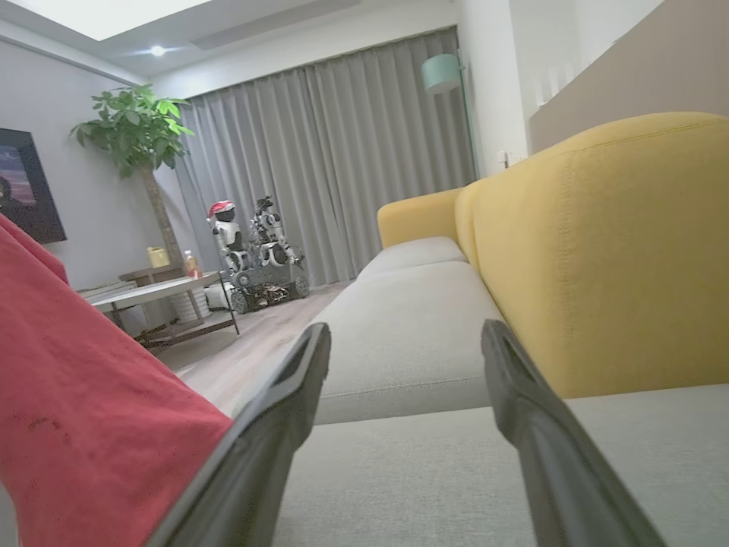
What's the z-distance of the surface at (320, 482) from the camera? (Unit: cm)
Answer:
about 34 cm
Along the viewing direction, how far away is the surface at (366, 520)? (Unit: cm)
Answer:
about 28 cm
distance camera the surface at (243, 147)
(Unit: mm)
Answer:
about 3937 mm
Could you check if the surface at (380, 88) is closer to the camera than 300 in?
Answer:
yes
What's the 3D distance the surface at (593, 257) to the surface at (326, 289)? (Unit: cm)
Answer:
about 330 cm
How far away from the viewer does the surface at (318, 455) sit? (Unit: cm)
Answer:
about 39 cm
